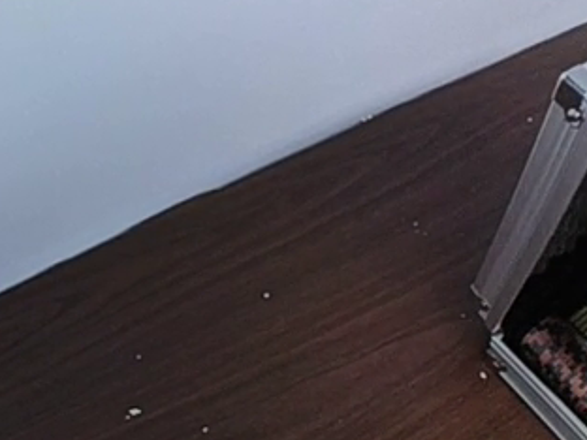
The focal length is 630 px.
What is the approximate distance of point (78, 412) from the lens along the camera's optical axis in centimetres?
43.5

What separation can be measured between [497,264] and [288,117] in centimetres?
29.2

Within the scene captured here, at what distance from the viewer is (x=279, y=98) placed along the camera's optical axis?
58.8 cm

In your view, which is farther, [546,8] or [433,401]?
[546,8]

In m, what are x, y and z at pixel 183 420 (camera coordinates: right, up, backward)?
(-0.076, -0.142, -0.427)

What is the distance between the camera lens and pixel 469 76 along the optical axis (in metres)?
0.690

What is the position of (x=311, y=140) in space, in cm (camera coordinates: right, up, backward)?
(1.9, 8.1, -64.4)

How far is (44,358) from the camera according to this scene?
18.51 inches

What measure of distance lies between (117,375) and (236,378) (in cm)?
9.2

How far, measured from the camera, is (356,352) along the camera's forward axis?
1.500 ft

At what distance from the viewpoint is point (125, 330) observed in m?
0.486

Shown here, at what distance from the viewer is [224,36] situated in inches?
20.28

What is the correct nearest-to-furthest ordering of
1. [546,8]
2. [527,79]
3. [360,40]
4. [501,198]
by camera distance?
[501,198] < [360,40] < [527,79] < [546,8]

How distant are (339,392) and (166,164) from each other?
25.9 centimetres

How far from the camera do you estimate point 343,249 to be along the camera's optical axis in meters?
0.527

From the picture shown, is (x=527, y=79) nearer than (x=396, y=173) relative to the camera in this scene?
No

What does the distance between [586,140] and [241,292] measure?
0.307m

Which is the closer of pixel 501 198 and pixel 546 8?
pixel 501 198

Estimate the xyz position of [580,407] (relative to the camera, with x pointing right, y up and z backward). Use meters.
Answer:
(0.190, -0.120, -0.376)

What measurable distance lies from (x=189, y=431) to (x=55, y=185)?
238 millimetres

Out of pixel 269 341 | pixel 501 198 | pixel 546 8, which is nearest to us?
pixel 269 341

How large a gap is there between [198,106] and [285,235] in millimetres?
136

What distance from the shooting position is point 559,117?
0.280m
